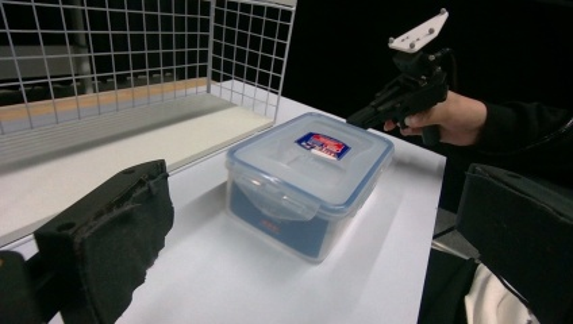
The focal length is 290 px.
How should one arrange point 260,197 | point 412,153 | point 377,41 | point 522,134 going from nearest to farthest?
point 260,197, point 522,134, point 412,153, point 377,41

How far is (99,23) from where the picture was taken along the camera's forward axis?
42.8 centimetres

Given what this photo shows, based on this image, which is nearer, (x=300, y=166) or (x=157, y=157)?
(x=300, y=166)

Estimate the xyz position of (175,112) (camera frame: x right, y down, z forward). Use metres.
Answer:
(-0.171, -0.076, 0.449)

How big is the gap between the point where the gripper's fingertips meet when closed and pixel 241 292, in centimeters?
14.6

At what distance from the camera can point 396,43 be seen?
0.379 metres

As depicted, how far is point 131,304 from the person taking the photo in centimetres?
19.5

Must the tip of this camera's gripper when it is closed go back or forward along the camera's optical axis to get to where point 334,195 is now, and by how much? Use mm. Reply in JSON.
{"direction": "forward", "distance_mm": 125}

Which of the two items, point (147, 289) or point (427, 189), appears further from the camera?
point (427, 189)

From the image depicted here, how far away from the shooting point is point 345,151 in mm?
314

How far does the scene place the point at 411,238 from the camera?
0.315 m

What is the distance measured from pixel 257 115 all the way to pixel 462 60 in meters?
0.834

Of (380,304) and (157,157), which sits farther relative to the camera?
(157,157)

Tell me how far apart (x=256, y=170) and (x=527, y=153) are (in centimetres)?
38.3

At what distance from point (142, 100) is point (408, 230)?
0.436 meters

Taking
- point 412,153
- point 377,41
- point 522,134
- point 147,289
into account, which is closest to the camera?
point 147,289

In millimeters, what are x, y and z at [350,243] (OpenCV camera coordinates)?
(63, 80, 290)

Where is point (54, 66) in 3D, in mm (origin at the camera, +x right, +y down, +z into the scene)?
(-319, -132, 400)

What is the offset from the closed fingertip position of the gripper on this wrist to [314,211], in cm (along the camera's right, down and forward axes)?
(1.2, 3.1, 11.5)

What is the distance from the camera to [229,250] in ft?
0.830

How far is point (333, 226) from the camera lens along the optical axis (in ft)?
0.770

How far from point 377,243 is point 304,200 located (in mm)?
116

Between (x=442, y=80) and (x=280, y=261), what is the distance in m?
0.298

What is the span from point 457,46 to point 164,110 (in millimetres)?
965

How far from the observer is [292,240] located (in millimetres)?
258

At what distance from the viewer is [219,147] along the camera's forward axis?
39.3cm

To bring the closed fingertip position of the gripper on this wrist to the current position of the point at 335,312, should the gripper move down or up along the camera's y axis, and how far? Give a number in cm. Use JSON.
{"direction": "down", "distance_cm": 10.6}
